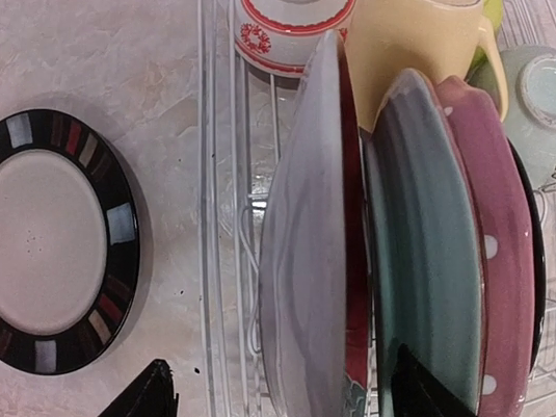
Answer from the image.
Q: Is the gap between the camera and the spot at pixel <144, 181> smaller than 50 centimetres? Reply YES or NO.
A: YES
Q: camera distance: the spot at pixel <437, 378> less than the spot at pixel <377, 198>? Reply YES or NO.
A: YES
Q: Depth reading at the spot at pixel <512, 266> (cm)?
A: 8.4 centimetres
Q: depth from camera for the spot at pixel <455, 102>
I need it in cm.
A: 11.8 centimetres
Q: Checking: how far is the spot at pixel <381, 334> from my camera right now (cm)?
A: 10.3 centimetres
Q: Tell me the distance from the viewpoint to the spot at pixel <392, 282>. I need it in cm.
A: 10.0 centimetres
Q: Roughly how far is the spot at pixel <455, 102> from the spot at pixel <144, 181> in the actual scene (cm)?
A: 23.3 centimetres
